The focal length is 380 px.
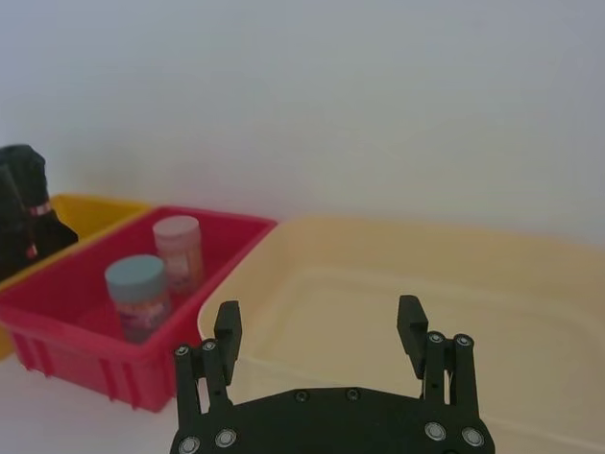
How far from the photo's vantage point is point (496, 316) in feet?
1.27

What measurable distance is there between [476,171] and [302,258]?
0.22 meters

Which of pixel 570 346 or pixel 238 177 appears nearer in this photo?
pixel 570 346

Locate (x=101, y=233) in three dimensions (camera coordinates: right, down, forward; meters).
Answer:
(-0.231, 0.008, 0.432)

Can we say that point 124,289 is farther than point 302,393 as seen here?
Yes

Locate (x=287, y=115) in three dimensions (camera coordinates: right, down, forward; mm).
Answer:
(-17, -131, 442)

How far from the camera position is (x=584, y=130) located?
361mm

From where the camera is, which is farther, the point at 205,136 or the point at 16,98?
the point at 16,98

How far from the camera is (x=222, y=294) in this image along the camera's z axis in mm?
320

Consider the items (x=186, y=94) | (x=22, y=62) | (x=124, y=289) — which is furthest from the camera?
(x=22, y=62)

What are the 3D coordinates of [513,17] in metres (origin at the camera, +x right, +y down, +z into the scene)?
(0.193, -0.192, 0.340)

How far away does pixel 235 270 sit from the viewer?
1.124ft

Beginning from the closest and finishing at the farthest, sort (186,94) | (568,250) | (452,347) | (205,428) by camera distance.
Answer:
(205,428) → (452,347) → (568,250) → (186,94)

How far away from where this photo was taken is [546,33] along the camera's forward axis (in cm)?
33.8

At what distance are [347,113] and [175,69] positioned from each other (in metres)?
0.22

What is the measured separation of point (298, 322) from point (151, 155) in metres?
0.30

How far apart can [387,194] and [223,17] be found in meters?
0.27

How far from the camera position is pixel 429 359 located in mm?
141

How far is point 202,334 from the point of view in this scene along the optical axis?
0.875ft

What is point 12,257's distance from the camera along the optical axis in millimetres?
360

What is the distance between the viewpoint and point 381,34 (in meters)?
0.38

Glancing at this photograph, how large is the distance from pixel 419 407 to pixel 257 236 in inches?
12.95

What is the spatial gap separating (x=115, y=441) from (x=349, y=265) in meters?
0.29
